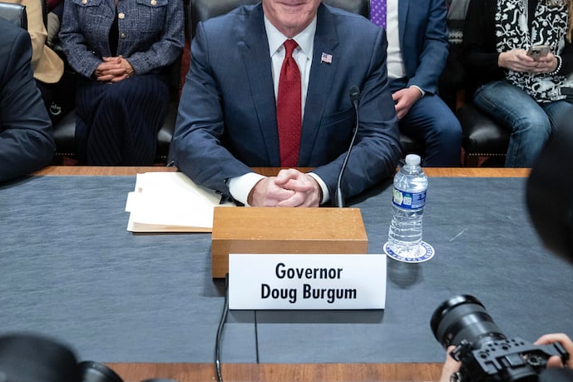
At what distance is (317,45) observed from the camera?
2406 mm

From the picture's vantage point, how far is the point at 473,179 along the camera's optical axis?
220cm

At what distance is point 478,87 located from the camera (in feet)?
11.5

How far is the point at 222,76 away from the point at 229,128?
0.15 meters

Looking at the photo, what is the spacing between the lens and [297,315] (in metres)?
1.63

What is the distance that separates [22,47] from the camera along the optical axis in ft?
7.66

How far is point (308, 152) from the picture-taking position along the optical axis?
2428mm

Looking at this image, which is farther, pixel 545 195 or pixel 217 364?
pixel 217 364

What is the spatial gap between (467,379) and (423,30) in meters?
2.38

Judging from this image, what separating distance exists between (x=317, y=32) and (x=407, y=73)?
1.10 m

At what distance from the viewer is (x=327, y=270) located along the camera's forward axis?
1.60m

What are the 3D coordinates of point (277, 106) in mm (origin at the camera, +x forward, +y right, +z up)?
(2409, -27, 236)

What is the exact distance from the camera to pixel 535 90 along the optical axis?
335 cm

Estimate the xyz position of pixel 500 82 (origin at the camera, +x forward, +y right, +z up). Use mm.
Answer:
(3426, 848, 429)

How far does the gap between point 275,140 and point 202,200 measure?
429mm

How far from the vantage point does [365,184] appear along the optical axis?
83.9 inches

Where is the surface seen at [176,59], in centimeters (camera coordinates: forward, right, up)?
(351, -45, 54)

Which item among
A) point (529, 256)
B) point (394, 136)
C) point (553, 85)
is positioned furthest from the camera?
point (553, 85)

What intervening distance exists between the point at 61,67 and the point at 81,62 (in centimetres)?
12

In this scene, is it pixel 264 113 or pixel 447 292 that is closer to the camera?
pixel 447 292

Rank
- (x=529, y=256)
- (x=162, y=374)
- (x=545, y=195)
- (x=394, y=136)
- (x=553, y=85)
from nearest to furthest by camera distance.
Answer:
(x=545, y=195)
(x=162, y=374)
(x=529, y=256)
(x=394, y=136)
(x=553, y=85)

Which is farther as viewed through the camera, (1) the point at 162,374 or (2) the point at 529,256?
(2) the point at 529,256

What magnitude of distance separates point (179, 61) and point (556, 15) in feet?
4.96
